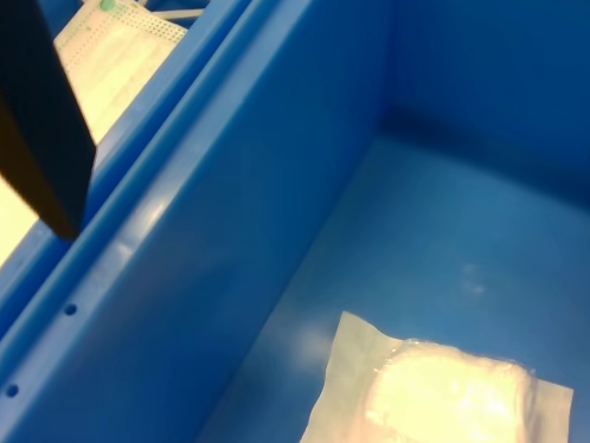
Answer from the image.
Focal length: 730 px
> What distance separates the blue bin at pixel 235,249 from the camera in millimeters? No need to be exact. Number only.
223
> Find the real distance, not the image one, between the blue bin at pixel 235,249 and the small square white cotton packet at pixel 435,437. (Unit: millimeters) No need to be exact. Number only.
86
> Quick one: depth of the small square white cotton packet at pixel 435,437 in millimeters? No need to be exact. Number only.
227
